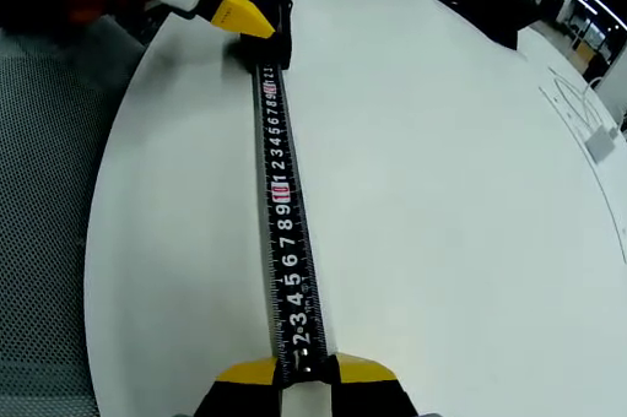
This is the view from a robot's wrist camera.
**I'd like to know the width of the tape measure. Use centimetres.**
2

